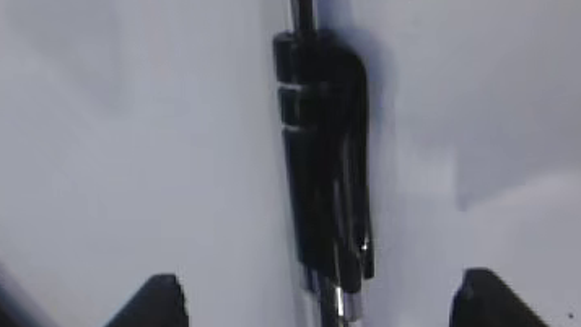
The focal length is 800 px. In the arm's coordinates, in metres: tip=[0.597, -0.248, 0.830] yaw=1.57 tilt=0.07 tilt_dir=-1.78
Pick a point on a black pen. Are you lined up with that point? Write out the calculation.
Black pen: at (323, 82)
Going straight down, the gripper lands at: (318, 220)
Gap right in the image ≈ 0.000 m
Gap up in the image ≈ 0.025 m
Image right, in the arm's axes = (cos(yaw), sin(yaw)) = (cos(1.57), sin(1.57)) = (0.001, 1.000)
Image up, in the arm's axes = (-sin(yaw), cos(yaw)) = (-1.000, 0.001)
Move = gap right * image right + gap up * image up = 0.000 * (0.001, 1.000) + 0.025 * (-1.000, 0.001) = (-0.025, 0.000) m
New position = tip + move = (0.597, -0.248) + (-0.025, 0.000) = (0.572, -0.248) m
Length of the move = sqrt((-0.025)^2 + 0.000^2) = 0.025 m
Lined up (within 0.02 m)? 0.025 >= 0.02, so no
